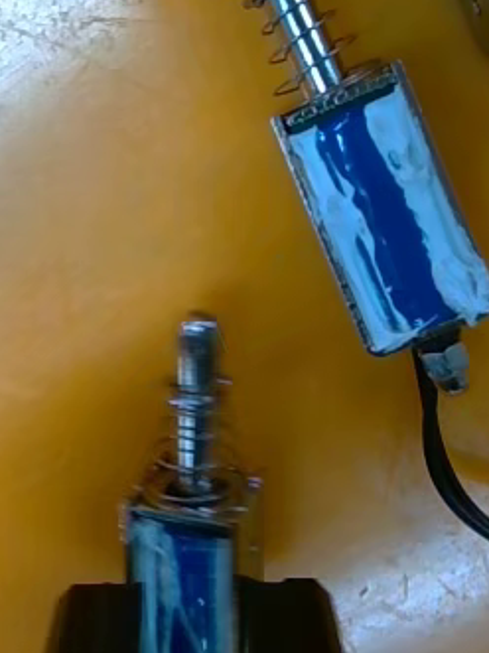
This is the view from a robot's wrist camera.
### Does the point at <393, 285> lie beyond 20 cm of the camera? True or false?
false

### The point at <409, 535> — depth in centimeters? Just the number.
11.7

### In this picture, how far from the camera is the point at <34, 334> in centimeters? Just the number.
10.5

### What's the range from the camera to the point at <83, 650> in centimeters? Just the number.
9.0

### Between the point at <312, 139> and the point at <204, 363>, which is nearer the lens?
point at <312, 139>

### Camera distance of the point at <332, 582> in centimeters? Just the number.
12.0

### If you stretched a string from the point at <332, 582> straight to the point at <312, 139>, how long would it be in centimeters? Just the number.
6.9

